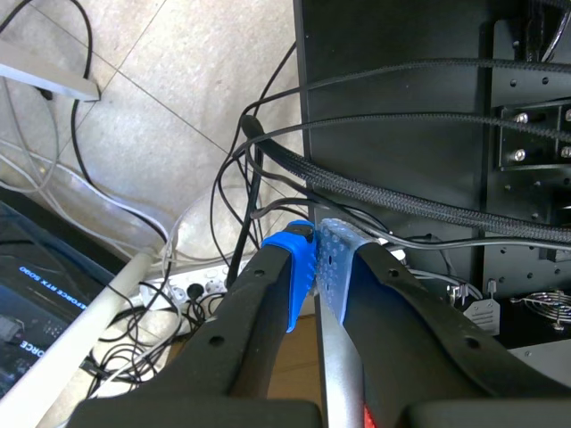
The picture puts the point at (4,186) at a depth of 78.2 cm.
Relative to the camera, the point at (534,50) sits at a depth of 29.2 cm.
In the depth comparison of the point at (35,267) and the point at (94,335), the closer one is the point at (94,335).
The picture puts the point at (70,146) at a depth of 79.8 cm.
